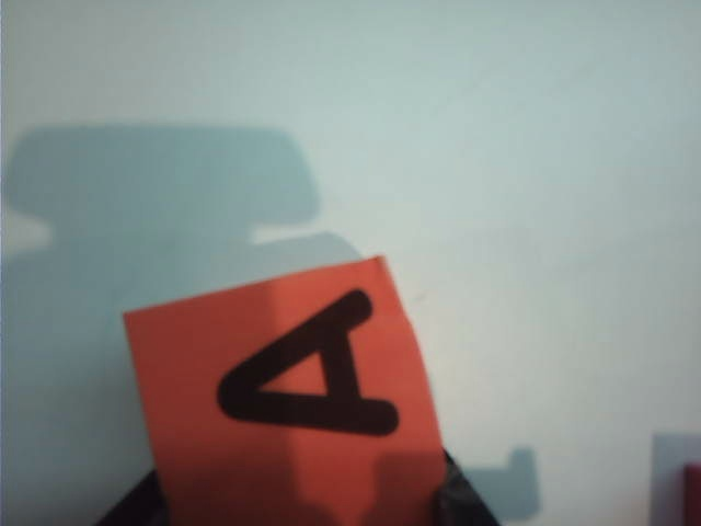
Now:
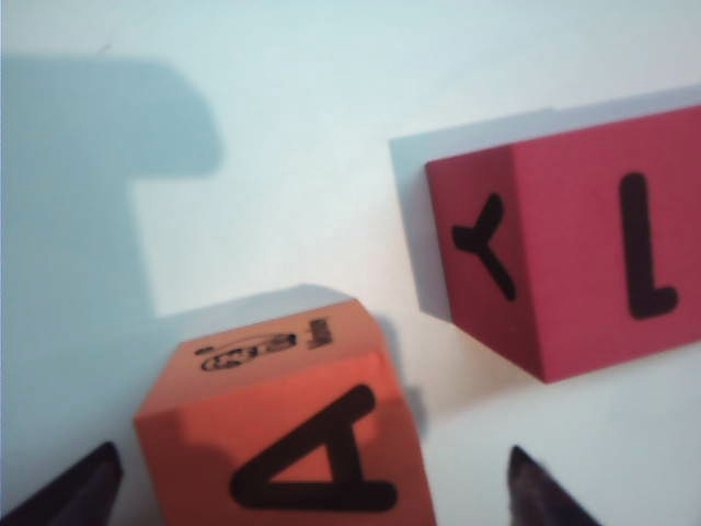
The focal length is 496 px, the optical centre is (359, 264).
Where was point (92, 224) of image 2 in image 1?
hidden
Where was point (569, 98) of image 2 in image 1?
out of view
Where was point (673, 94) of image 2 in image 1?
out of view
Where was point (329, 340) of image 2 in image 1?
moved
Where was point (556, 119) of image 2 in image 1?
out of view
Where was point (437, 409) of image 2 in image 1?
out of view
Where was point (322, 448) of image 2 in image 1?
moved
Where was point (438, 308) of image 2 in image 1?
out of view
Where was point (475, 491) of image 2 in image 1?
out of view
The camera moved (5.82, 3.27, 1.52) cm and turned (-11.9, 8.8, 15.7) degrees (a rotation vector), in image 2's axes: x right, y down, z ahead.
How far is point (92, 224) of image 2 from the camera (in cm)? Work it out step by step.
In image 1: hidden, so can't triangulate
Depth ≈ 12.8 cm
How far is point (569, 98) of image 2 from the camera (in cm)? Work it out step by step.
In image 1: out of view, so can't triangulate
Depth ≈ 14.7 cm
